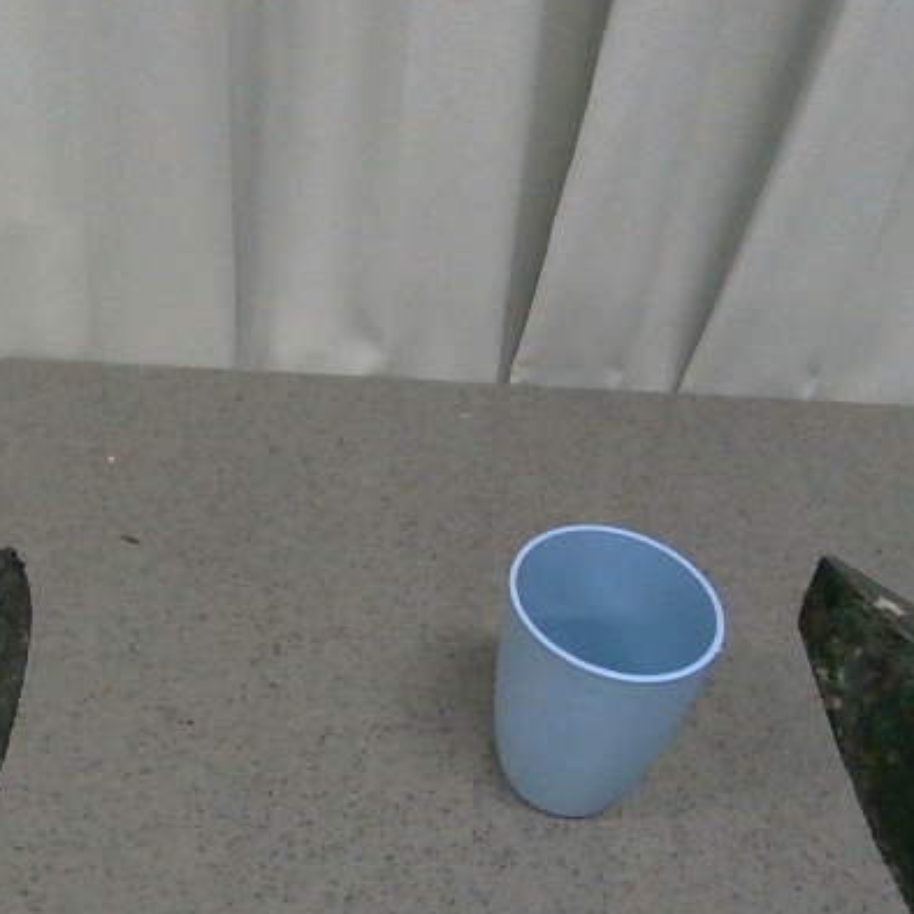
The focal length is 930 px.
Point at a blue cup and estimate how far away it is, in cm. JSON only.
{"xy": [615, 627], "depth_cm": 39.4}
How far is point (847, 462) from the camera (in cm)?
61.7
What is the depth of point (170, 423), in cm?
60.6
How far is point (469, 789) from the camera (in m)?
0.393
